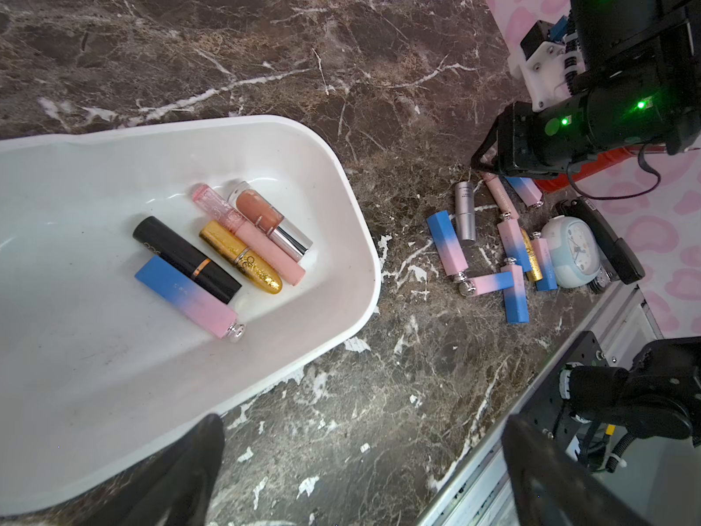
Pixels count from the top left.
[request] What's the depth to pixel <145, 474>? Give it in inches. Roughly is fine.
[reply] 3 in
[request] Is distance camera to pixel <265, 159> smaller than 19 in?
[reply] yes
[request] Please give distance of pixel <560, 109> from pixel <636, 28>. Give it in inches. Roughly is fine.
[reply] 3 in
[request] how far away is pixel <636, 28> from the camera in this shot
Give it in inches. Roughly is fine.
[reply] 8 in
